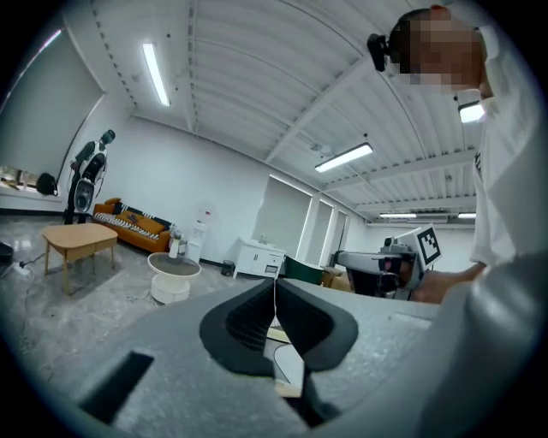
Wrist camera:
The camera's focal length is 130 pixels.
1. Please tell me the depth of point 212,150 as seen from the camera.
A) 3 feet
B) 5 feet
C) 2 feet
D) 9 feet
D
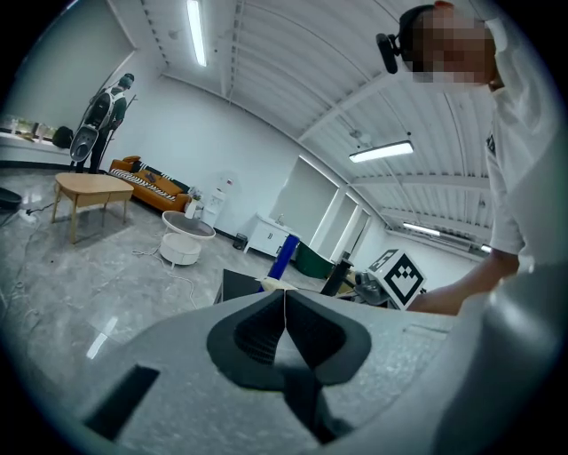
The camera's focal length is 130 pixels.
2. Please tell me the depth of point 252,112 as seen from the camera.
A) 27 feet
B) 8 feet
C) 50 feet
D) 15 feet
B
